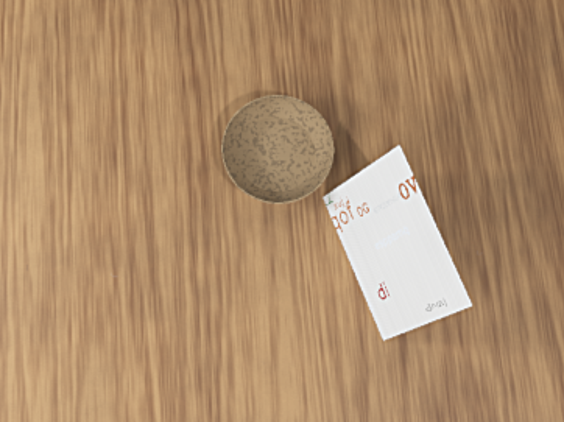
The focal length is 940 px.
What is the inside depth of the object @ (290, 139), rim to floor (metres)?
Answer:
0.02 m
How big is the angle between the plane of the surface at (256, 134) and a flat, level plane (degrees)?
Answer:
1°
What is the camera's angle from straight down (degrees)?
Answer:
11°
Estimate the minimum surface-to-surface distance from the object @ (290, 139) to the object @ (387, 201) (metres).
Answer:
0.01 m
